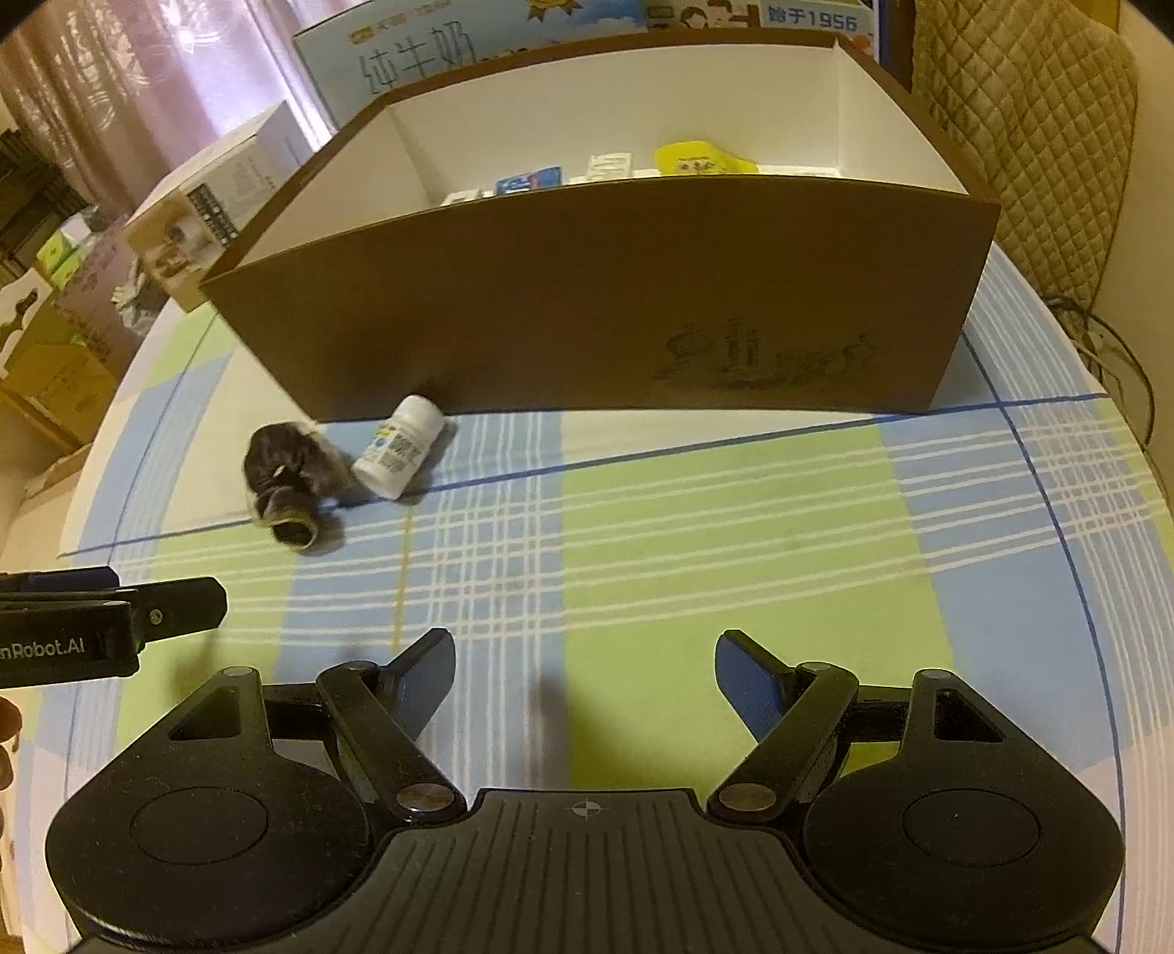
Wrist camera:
<question>Between the brown cardboard box at pixel (x=825, y=282) and the small white pill bottle at pixel (x=397, y=452), how far is it in centimeters?</question>
<answer>In the real scene, the small white pill bottle at pixel (x=397, y=452) and the brown cardboard box at pixel (x=825, y=282) are separated by 21.0 centimetres, point to point.</answer>
<question>Sanity check: how long is the small white pill bottle really in centimeters?</question>
<answer>Based on the photo, the length of the small white pill bottle is estimated at 5.5 centimetres.</answer>
